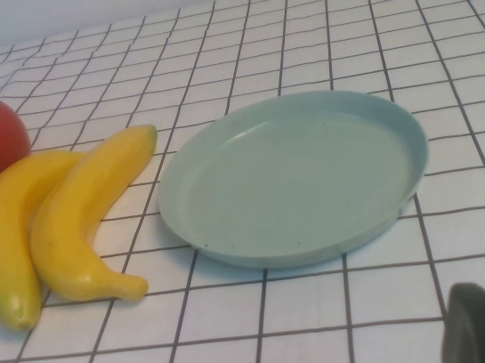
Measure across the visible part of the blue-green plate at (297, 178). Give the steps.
Physical size ≈ 19.4 cm
Edges: (160, 207), (427, 153)
Size in the image = √((427 - 160)² + (207 - 153)²) = 272 px
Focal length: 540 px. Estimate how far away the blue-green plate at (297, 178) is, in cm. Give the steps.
Depth = focal length · physical size / size in the image = 540 · 19.4 / 272 = 38.5 cm
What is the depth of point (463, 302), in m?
0.105
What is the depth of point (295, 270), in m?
0.340
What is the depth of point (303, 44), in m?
0.598
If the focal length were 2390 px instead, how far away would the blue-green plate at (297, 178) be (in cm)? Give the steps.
Depth = focal length · physical size / size in the image = 2390 · 19.4 / 272 = 170.5 cm
